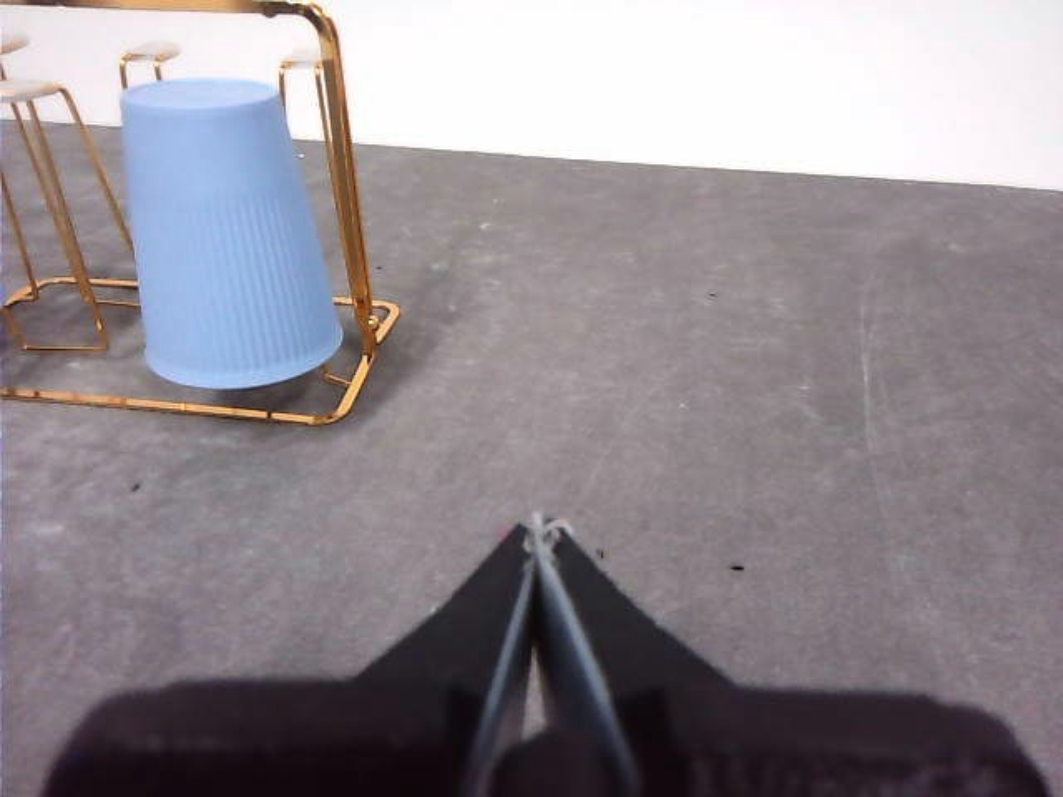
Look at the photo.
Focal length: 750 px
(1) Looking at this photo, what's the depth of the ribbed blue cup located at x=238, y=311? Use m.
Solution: ~0.295 metres
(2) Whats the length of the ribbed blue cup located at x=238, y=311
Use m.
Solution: ~0.118 metres
